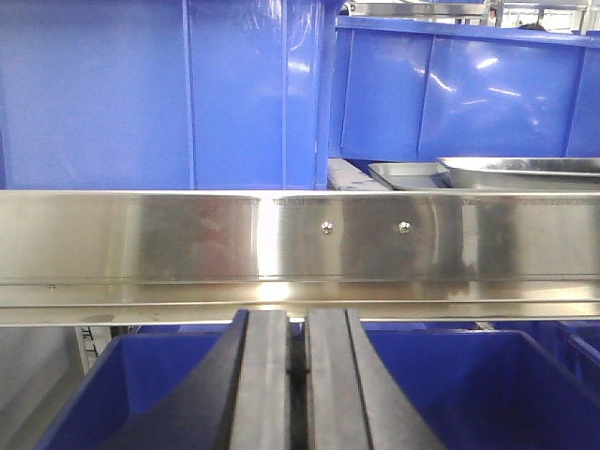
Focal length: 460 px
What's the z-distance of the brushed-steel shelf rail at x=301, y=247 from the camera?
33.2 centimeters
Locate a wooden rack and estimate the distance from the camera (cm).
There isn't a wooden rack in this view.
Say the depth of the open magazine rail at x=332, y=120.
I don't see any open magazine rail in this image.
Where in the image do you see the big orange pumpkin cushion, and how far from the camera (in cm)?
I can't tell, because I don't see any big orange pumpkin cushion.
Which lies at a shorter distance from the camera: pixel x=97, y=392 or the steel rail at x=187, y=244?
the steel rail at x=187, y=244
